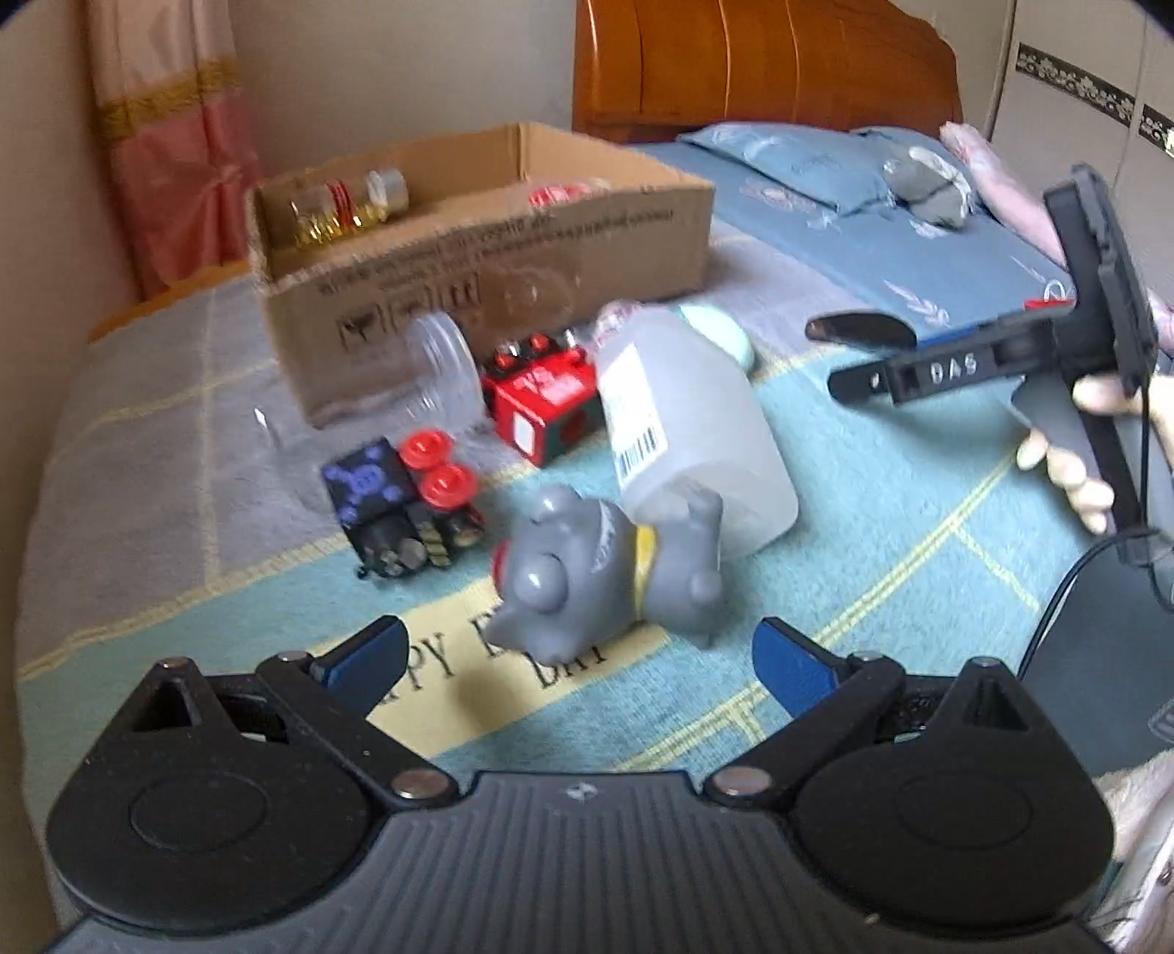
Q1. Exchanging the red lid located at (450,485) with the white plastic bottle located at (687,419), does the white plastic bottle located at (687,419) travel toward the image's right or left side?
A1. left

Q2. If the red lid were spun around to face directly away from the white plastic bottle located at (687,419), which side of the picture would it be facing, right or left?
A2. left

